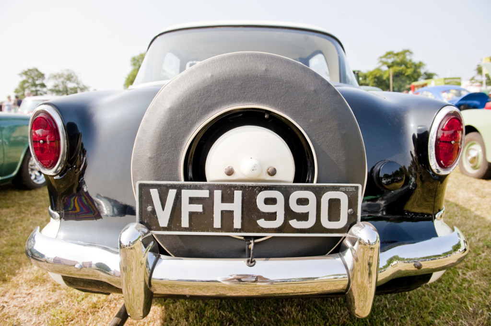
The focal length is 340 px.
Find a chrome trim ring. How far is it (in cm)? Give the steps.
Location: (62, 139)
Endpoints: (45, 104), (55, 175)
Size in the image = √((55 − 45)² + (175 − 104)²) = 72 px
Physical size ≈ 21.3 cm
Distance = focal length × physical size ÷ size in the image = 340 × 21.3 ÷ 72 = 100.6 cm
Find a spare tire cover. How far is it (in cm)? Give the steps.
Location: (247, 91)
Endpoints: (135, 140), (359, 130)
Size in the image = √((359 − 135)² + (140 − 130)²) = 224 px
Physical size ≈ 58.3 cm
Distance = focal length × physical size ÷ size in the image = 340 × 58.3 ÷ 224 = 88.5 cm
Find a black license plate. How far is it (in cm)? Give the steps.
Location: (248, 209)
Endpoints: (138, 207), (358, 209)
Size in the image = √((358 − 138)² + (209 − 207)²) = 220 px
Physical size ≈ 57.3 cm
Distance = focal length × physical size ÷ size in the image = 340 × 57.3 ÷ 220 = 88.6 cm
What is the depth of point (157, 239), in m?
0.928
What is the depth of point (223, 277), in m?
0.847
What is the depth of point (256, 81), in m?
0.879
